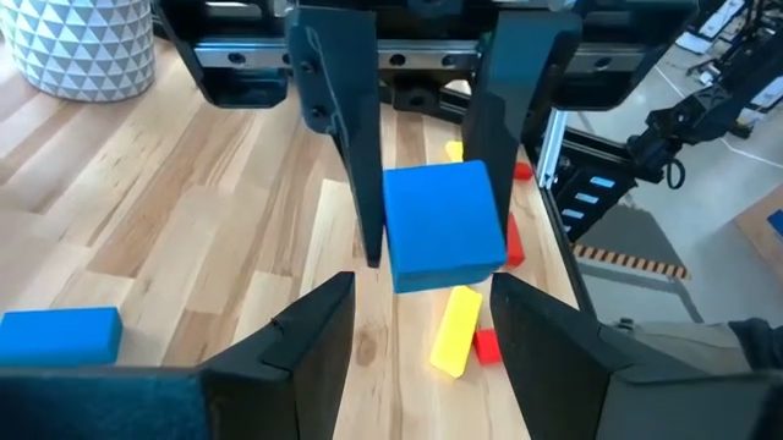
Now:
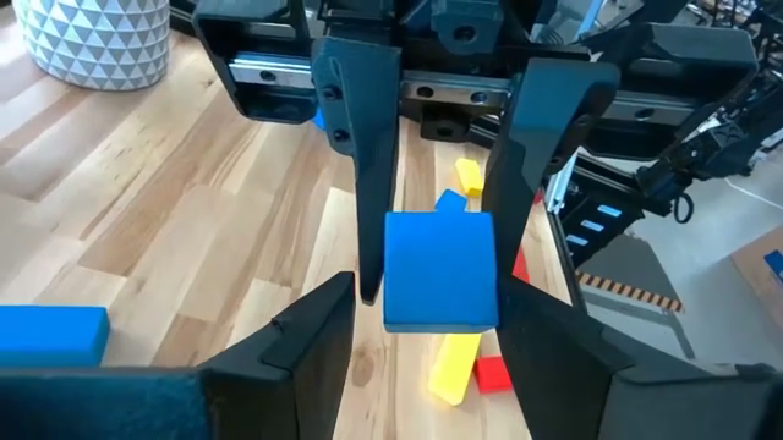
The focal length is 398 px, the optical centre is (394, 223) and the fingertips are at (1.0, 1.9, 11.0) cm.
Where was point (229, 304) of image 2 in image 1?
[233, 298]
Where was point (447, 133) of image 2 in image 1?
[419, 103]
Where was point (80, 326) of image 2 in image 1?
[92, 326]
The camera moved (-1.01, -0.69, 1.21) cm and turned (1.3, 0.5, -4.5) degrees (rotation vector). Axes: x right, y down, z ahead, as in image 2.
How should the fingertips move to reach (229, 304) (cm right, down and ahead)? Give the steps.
In image 1: (233, 298)
Lens distortion: small, but the point shifts too little to triangulate reliably
Depth ≈ 32.7 cm
Right of the camera = (x − centre x) × depth / focal length = (229 − 394) × 32.7 / 398 = -13.6 cm
Down from the camera = (y − centre y) × depth / focal length = (304 − 223) × 32.7 / 398 = 6.7 cm
Offset = (right, down, depth) − fingertips = (-13.6, 6.7, 32.7) − (1.0, 1.9, 11.0) = (-14.6, 4.8, 21.7) cm
Is that point where the fingertips would close? no
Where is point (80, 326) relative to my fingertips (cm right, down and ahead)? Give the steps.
In image 1: (92, 326)
Lens distortion: small, but the point shifts too little to triangulate reliably
Depth ≈ 25.0 cm
Right of the camera ≈ -20.0 cm
Down from the camera ≈ 6.6 cm
Offset = (right, down, depth) − fingertips = (-20.0, 6.6, 25.0) − (1.0, 1.9, 11.0) = (-21.0, 4.7, 14.0) cm
Is that point where the fingertips would close? no
